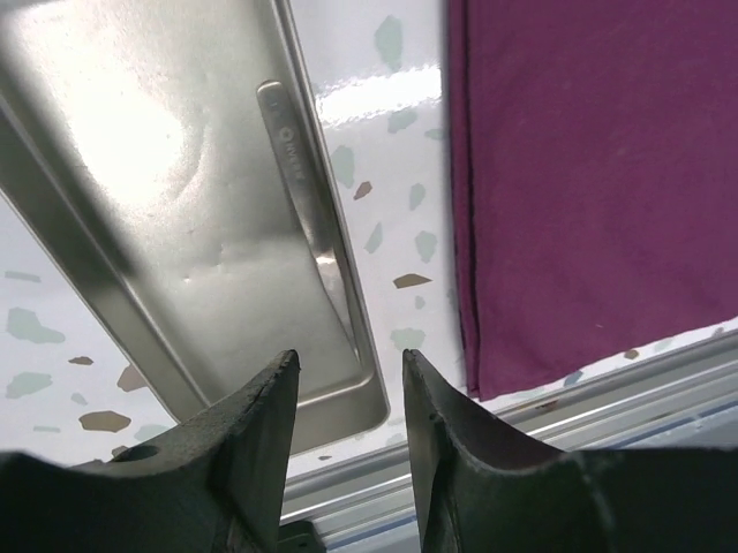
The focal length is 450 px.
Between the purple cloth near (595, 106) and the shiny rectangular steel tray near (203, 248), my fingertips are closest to the shiny rectangular steel tray.
